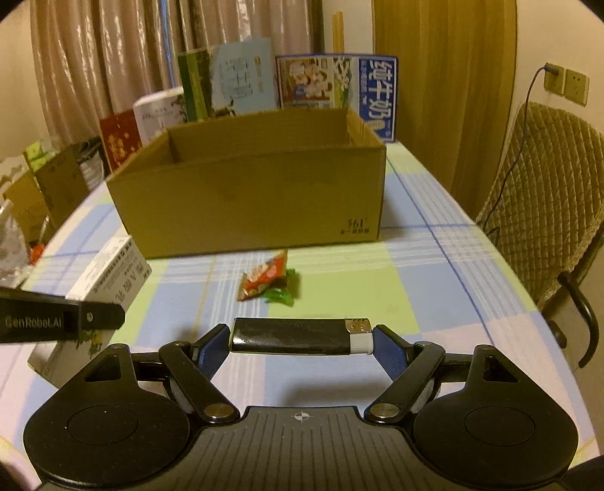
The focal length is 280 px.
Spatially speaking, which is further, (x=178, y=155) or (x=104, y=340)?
(x=178, y=155)

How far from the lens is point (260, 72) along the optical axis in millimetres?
501

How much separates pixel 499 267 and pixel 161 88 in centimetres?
169.2

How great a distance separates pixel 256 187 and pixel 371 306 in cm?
17.8

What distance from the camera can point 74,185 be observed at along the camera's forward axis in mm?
1047

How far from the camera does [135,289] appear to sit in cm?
19.2

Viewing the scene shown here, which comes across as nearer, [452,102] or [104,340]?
[104,340]

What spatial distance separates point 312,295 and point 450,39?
0.807 metres

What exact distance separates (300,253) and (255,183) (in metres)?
0.106

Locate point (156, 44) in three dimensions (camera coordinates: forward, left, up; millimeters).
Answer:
(1013, 778, 1157)

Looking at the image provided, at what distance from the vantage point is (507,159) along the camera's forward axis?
66.5 centimetres

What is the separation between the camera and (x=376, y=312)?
0.277 meters

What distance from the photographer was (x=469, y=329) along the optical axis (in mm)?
247

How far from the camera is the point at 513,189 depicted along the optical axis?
66.6 cm

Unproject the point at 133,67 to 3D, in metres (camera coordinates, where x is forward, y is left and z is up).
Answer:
(1.086, 0.953, 1.086)

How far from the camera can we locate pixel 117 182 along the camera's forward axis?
280 mm

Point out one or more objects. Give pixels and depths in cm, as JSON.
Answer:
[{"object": "candies", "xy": [264, 277], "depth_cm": 28.5}, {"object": "white box", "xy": [110, 279], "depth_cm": 16.6}, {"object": "cardboard box", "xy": [248, 196], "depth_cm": 30.7}, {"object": "black lighter", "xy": [290, 335], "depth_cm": 13.8}]

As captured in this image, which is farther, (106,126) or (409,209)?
(106,126)
